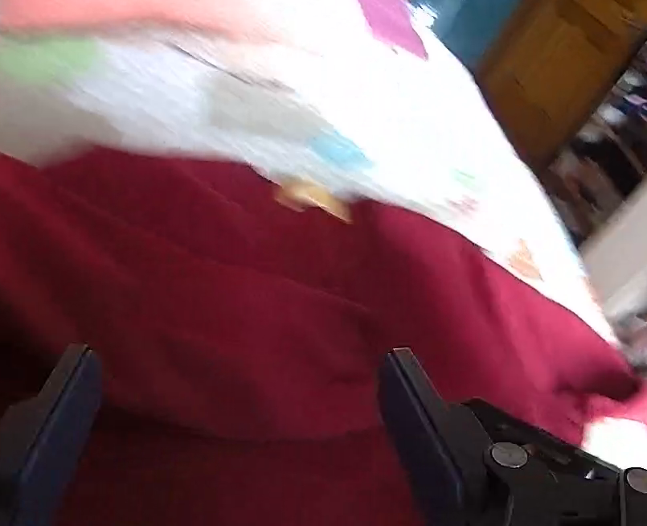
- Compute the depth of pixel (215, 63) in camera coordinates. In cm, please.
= 40.4
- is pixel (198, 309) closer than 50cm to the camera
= yes
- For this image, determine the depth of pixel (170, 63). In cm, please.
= 36.9
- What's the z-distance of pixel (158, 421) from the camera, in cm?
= 18.7
